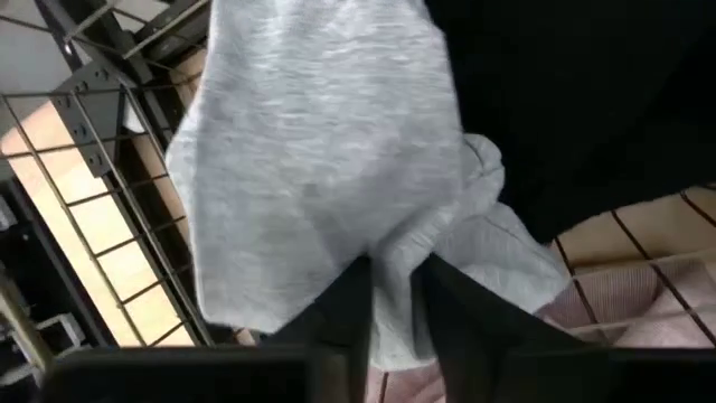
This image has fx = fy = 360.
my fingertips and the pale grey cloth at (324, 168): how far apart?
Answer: 0.037 m
